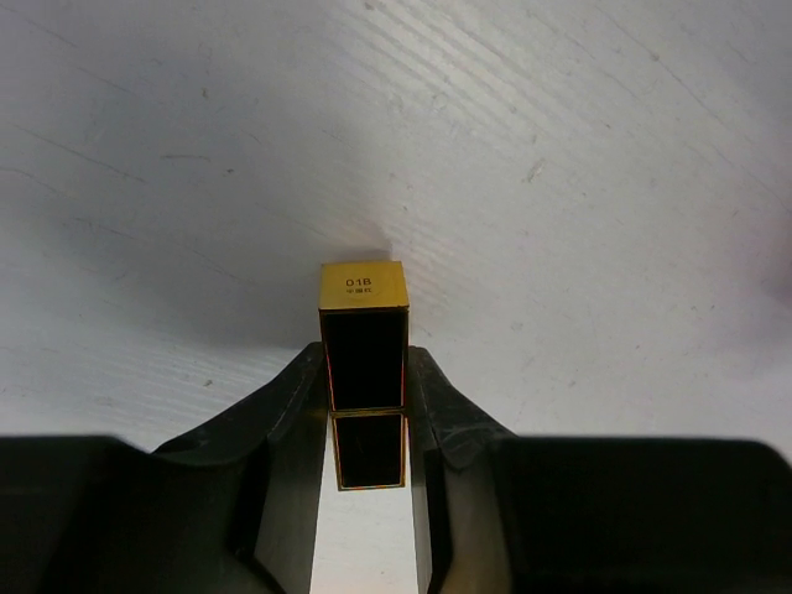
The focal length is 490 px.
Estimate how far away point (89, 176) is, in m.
0.12
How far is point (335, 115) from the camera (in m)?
0.12
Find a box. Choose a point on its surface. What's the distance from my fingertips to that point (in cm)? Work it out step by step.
Where the fingertips would meet: at (369, 356), depth ≈ 14.9 cm
Box: at (364, 303), depth ≈ 12.3 cm
Forward = object depth - fingertip depth = 12.3 - 14.9 = -2.6 cm
Right of the fingertips ≈ 0.0 cm
Down from the fingertips ≈ -1.6 cm
Distance = sqrt(forward^2 + right^2 + down^2) = sqrt((-2.6)^2 + 0.0^2 + (-1.6)^2) = 3.1 cm
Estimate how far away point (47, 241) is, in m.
0.12
